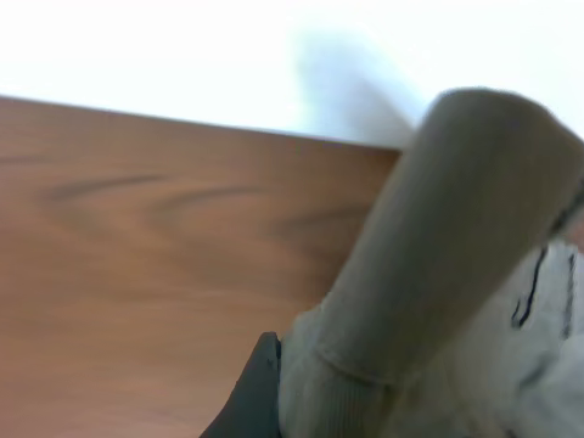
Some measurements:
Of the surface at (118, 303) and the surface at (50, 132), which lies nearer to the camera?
surface at (118, 303)

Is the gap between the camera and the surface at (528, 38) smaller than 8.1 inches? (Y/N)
N

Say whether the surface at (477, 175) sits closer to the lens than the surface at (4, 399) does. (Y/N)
Y

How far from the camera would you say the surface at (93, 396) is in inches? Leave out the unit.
11.2

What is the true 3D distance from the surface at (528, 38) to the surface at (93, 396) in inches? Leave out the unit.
15.4

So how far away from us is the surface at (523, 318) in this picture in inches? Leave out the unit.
11.3

